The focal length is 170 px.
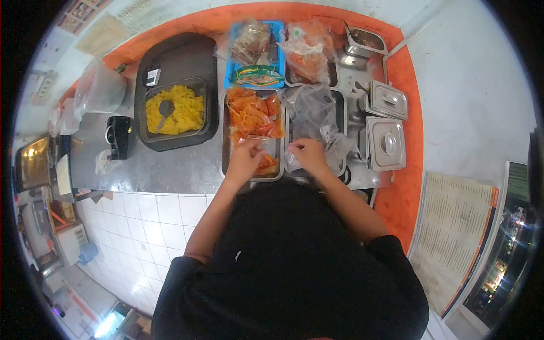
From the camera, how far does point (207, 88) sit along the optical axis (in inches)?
20.99

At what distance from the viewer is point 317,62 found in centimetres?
44.3

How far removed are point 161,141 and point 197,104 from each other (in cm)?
20.6

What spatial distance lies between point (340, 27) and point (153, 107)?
0.845 metres

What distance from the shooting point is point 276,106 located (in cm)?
55.1

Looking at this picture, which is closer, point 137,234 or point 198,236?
point 198,236

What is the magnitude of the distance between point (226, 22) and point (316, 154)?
60.7 cm

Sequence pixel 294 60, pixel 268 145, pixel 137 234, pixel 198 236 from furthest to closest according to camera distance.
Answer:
pixel 137 234 > pixel 268 145 > pixel 294 60 > pixel 198 236

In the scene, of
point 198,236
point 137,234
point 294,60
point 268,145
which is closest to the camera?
point 198,236

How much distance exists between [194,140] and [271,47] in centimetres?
45.4

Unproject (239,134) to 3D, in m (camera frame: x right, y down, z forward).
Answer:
(-0.124, -0.123, 0.561)

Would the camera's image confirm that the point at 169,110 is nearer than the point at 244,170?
No

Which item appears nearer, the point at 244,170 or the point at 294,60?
the point at 244,170

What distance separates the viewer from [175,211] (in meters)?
1.471

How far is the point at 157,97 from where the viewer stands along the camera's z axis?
0.496 meters

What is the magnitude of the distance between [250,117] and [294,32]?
0.309m

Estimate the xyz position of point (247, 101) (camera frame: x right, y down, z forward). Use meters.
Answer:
(-0.096, -0.222, 0.518)

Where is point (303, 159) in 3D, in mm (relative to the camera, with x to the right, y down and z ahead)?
(67, -31, 445)

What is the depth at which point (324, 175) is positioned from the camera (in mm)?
411

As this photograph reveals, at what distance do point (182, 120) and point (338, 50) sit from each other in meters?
0.693

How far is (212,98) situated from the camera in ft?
1.795

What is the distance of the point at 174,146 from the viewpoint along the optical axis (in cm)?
56.2

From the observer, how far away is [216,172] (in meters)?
0.589
